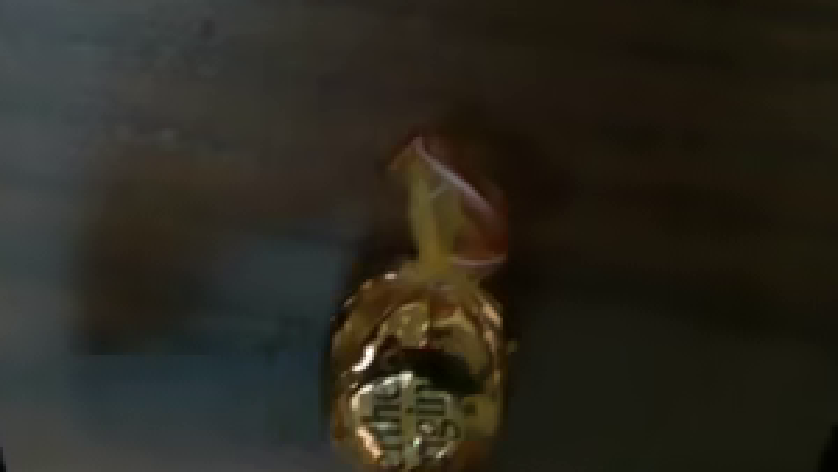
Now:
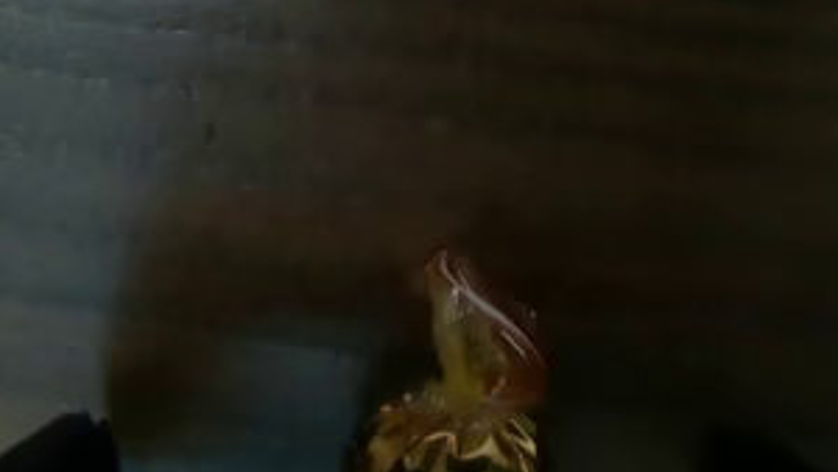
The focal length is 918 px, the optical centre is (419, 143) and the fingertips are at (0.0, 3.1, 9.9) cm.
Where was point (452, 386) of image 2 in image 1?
[425, 259]
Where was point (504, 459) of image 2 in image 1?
[471, 328]
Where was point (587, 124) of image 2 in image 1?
[557, 24]
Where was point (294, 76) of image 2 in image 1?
out of view
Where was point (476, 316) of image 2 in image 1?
[447, 192]
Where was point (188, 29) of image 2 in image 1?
out of view
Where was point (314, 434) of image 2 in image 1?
[293, 318]
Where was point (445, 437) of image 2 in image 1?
[418, 306]
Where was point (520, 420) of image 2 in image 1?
[486, 296]
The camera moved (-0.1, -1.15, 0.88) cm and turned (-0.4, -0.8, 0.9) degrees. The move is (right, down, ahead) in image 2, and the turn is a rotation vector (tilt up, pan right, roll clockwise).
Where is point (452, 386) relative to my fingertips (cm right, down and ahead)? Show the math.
Same point in image 1: (425, 259)
Lens distortion: small
Corrected for the turn = (425, 259) rotated by (0.4, 0.8, -0.9) degrees = (440, 252)
Disparity in y = 252 − 386 = -134 px
Pixels from centre = 252 − 143 = 109 px
Depth = (focal length × move down − pixels from centre × move ahead) / disparity = (918 × (-1.15) − 109 × 0.88) / (-134) = (-1055.7 − 95.92) / (-134) = -1151.62 / (-134) = 8.6 cm
Right of the camera = (x − centre x) × depth / focal length = (452 − 419) × 8.6 / 918 = 0.3 cm
Down from the camera = (y − centre y) × depth / focal length = (386 − 143) × 8.6 / 918 = 2.3 cm
From the fingertips = (right, down, depth) − fingertips = (0.3, 2.3, 8.6) − (0.0, 3.1, 9.9) = (0.3, -0.8, -1.3) cm
Would closing now pinch that exact spot? maybe
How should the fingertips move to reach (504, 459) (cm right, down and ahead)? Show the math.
Same point in image 1: (471, 328)
Lens distortion: small
Corrected for the turn = (471, 328) rotated by (0.4, 0.8, -0.9) degrees = (487, 321)
Disparity in y = 321 − 459 = -138 px
Pixels from centre = 321 − 143 = 178 px
Depth = (focal length × move down − pixels from centre × move ahead) / disparity = (918 × (-1.15) − 178 × 0.88) / (-138) = (-1055.7 − 156.64) / (-138) = -1212.34 / (-138) = 8.8 cm
Right of the camera = (x − centre x) × depth / focal length = (504 − 419) × 8.8 / 918 = 0.8 cm
Down from the camera = (y − centre y) × depth / focal length = (459 − 143) × 8.8 / 918 = 3.0 cm
From the fingertips = (right, down, depth) − fingertips = (0.8, 3.0, 8.8) − (0.0, 3.1, 9.9) = (0.8, -0.1, -1.1) cm
Would closing now pinch that exact spot? yes
